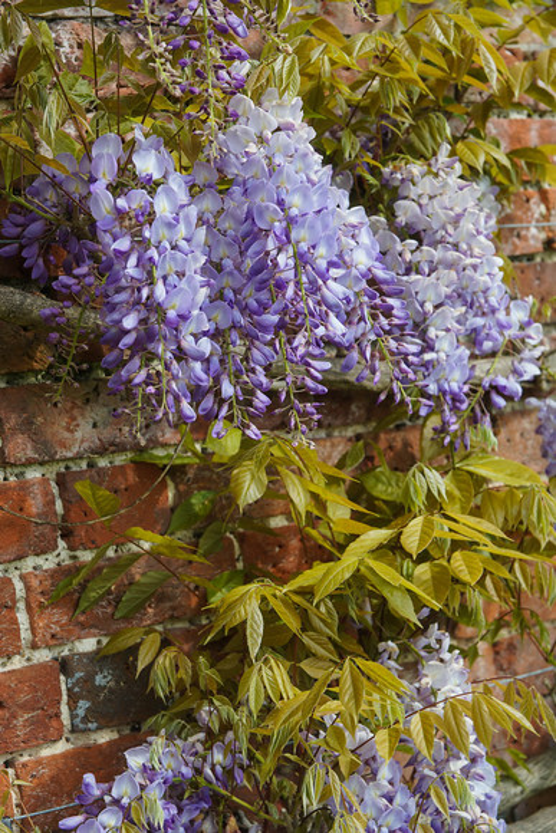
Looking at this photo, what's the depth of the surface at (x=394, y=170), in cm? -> roughly 186.5 centimeters
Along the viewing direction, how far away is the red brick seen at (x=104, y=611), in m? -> roughly 1.780 meters
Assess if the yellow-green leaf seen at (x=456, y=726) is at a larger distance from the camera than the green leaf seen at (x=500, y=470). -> no
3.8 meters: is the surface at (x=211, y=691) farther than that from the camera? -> no
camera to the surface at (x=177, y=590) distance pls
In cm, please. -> roughly 182.8 centimeters
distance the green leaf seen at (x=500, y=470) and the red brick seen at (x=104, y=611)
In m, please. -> roughly 0.501 meters
